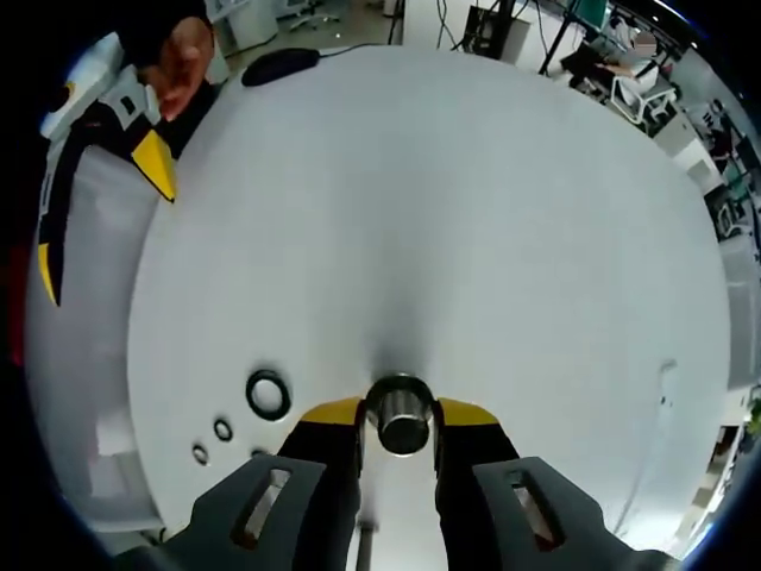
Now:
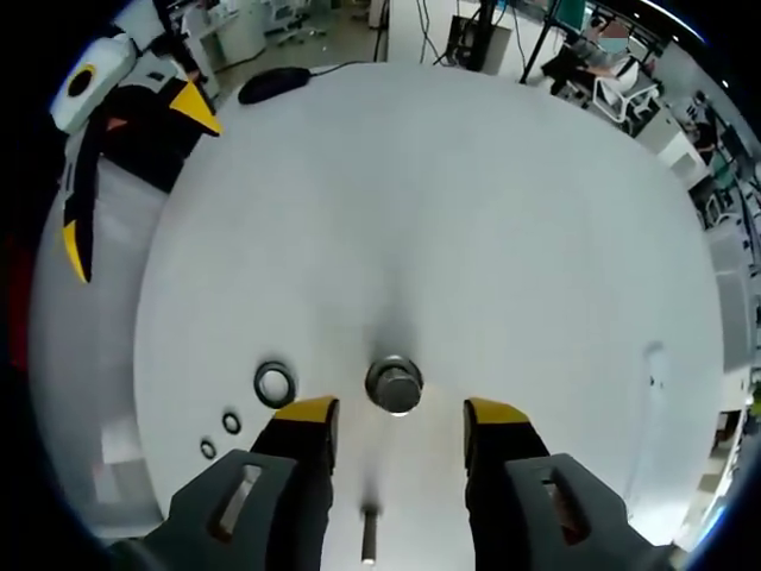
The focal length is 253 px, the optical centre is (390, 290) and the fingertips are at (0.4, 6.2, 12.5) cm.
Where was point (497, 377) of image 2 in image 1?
[507, 392]
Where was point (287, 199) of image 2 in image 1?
[288, 189]
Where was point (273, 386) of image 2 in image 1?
[266, 396]
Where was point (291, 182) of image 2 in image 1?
[294, 170]
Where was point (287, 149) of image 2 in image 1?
[291, 134]
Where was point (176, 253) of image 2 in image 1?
[172, 247]
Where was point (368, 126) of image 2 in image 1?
[379, 111]
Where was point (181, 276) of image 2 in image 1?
[175, 272]
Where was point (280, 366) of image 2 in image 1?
[273, 376]
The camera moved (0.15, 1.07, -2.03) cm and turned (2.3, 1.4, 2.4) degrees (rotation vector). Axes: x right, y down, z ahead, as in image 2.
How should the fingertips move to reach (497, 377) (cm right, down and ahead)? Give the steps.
In image 1: (507, 392)
Lens distortion: too large to triangulate
Depth ≈ 16.8 cm
Right of the camera ≈ 7.9 cm
Down from the camera ≈ 6.5 cm
Offset = (right, down, depth) − fingertips = (7.9, 6.5, 16.8) − (0.4, 6.2, 12.5) = (7.5, 0.3, 4.3) cm
Between the fingers? no
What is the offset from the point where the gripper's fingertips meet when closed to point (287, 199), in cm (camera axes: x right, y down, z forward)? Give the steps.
In image 1: (288, 189)
Lens distortion: too large to triangulate
Depth ≈ 20.4 cm
Right of the camera ≈ -9.3 cm
Down from the camera ≈ -8.2 cm
Offset = (right, down, depth) − fingertips = (-9.3, -8.2, 20.4) − (0.4, 6.2, 12.5) = (-9.7, -14.4, 7.9) cm
Between the fingers? no
